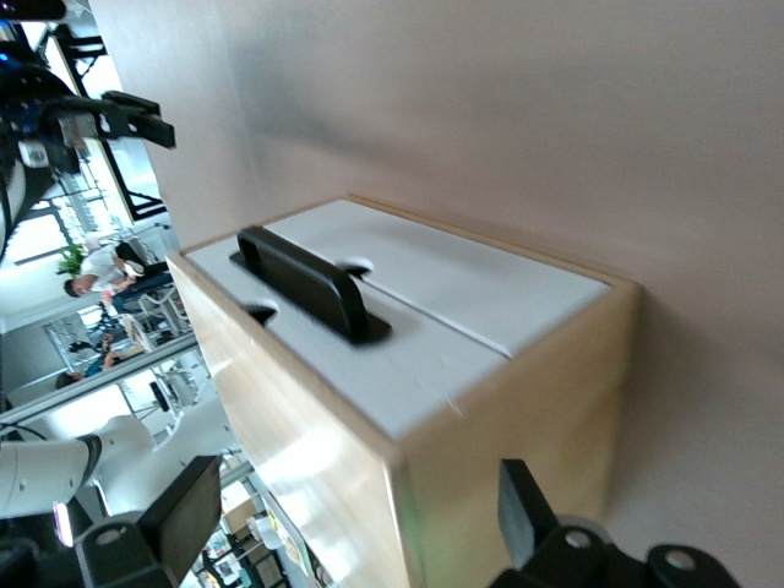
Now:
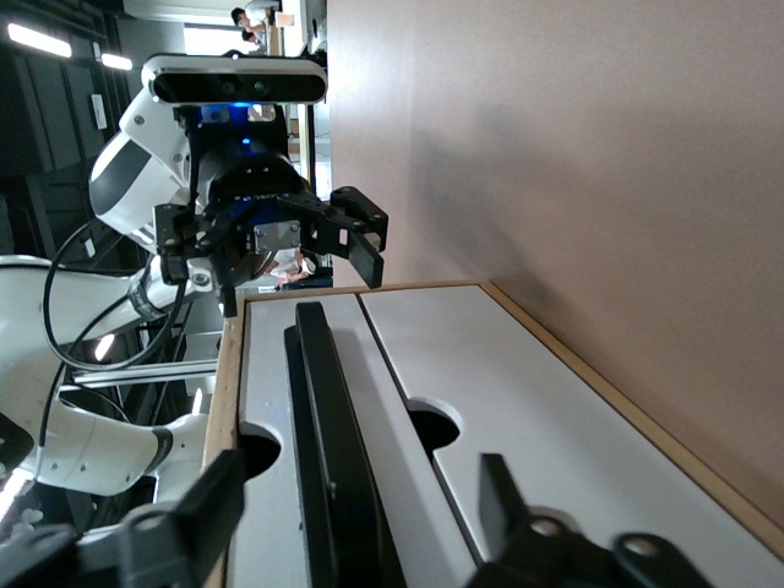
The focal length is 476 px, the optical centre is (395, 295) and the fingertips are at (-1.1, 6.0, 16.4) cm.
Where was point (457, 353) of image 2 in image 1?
[350, 234]
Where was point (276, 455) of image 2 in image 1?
[274, 314]
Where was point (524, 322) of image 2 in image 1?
[385, 210]
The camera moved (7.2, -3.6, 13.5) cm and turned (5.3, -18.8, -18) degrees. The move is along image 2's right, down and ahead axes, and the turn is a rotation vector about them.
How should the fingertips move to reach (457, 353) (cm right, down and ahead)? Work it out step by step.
In image 1: (350, 234)
Lens distortion: small
With the camera's turn undone = (350, 234) rotated by (-5.3, 18.8, 18) degrees = (520, 291)
Parallax in x = 520 - 457 = 63 px
Pixels from centre = 520 - 395 = 125 px
Depth = (focal length · move right - pixels from centre · move ahead) / parallax = (476 · 7.2 - 125 · 13.5) / 63 = (3427.2 - 1687.5) / 63 = 1739.7 / 63 = 27.6 cm
Right of the camera = (x - centre x) · depth / focal length = (457 - 395) · 27.6 / 476 = 3.6 cm
Down from the camera = (y - centre y) · depth / focal length = (353 - 295) · 27.6 / 476 = 3.4 cm
From the fingertips = (right, down, depth) - fingertips = (3.6, 3.4, 27.6) - (-1.1, 6.0, 16.4) = (4.7, -2.6, 11.2) cm
Between the fingers? no
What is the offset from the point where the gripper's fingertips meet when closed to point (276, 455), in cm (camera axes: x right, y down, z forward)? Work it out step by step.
In image 1: (274, 314)
Lens distortion: small
With the camera's turn undone = (274, 314) rotated by (-5.3, 18.8, 18) degrees = (423, 343)
Parallax in x = 423 - 276 = 147 px
Pixels from centre = 423 - 395 = 28 px
Depth = (focal length · move right - pixels from centre · move ahead) / parallax = (476 · 7.2 - 28 · 13.5) / 147 = (3427.2 - 378) / 147 = 3049.2 / 147 = 20.7 cm
Right of the camera = (x - centre x) · depth / focal length = (276 - 395) · 20.7 / 476 = -5.2 cm
Down from the camera = (y - centre y) · depth / focal length = (455 - 295) · 20.7 / 476 = 7.0 cm
From the fingertips = (right, down, depth) - fingertips = (-5.2, 7.0, 20.7) - (-1.1, 6.0, 16.4) = (-4.1, 1.0, 4.3) cm
Between the fingers? no
